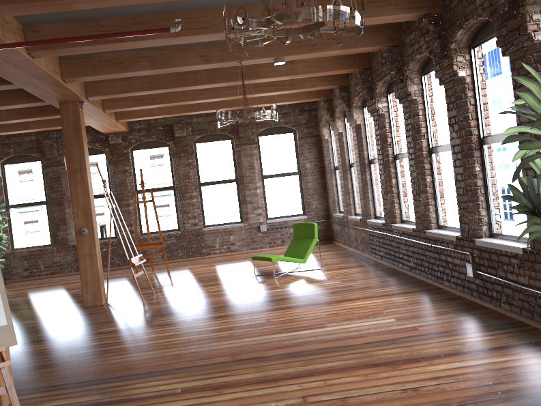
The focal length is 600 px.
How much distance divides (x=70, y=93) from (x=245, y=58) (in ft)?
8.24

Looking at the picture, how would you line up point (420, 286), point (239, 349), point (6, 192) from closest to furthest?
point (239, 349)
point (420, 286)
point (6, 192)

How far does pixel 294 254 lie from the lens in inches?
404

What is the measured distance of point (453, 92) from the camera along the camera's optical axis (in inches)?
257

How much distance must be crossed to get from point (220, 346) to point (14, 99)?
5328 millimetres

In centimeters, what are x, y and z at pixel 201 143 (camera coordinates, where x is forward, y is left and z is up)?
(1411, 162, 139)

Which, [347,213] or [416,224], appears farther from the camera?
[347,213]

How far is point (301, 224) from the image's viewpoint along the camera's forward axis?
10.4 meters

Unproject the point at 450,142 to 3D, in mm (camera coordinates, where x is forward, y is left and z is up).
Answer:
(6762, -1995, 674)

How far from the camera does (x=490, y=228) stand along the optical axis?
640 centimetres

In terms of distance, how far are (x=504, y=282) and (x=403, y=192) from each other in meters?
3.41

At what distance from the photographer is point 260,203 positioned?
46.3 ft

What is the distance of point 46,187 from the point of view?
44.8ft

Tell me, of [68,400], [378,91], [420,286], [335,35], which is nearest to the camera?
[335,35]

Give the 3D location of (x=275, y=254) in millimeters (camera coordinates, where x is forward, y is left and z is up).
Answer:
(13109, -116, -1108)

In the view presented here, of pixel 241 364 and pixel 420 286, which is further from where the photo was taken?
pixel 420 286

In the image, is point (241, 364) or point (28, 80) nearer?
point (241, 364)

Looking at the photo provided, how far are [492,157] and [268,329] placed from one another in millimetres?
2890

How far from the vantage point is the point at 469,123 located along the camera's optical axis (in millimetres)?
6387

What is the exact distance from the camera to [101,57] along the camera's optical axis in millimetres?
7527

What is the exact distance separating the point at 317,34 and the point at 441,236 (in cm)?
420

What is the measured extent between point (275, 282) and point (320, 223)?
5114mm

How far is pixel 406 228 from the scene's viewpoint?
8.65 m
